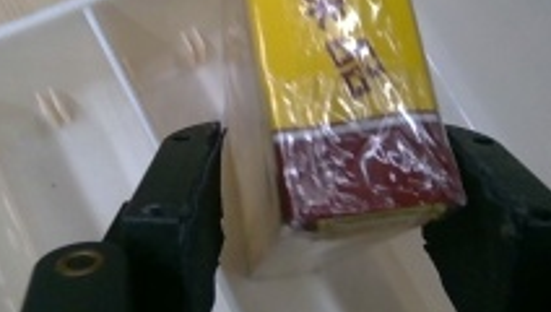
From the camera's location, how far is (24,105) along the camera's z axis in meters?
0.175

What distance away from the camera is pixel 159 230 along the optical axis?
0.071 m

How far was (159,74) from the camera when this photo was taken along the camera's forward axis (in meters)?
0.192

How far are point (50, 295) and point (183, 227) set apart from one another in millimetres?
17

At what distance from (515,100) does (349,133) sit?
0.419 ft

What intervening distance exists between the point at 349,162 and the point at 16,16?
16.9 cm

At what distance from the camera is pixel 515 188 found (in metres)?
0.076

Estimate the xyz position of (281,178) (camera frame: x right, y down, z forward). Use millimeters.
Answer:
(1, 3, 78)

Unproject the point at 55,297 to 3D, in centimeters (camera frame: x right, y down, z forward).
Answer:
(-2.4, 1.5, 6.1)

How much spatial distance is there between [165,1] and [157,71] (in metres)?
0.034

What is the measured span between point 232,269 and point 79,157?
63 mm

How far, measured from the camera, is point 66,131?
186mm

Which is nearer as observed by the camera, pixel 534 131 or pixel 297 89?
pixel 297 89

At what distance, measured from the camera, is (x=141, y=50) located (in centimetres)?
18.0

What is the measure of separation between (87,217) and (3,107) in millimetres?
43

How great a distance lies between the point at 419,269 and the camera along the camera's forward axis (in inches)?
7.53

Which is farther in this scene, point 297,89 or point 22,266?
point 22,266

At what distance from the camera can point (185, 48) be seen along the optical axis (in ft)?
0.622

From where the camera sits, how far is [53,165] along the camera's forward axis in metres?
0.184

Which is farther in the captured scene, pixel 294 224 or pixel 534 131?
pixel 534 131

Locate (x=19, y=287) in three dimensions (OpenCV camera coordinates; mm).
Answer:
(-80, 41, 176)
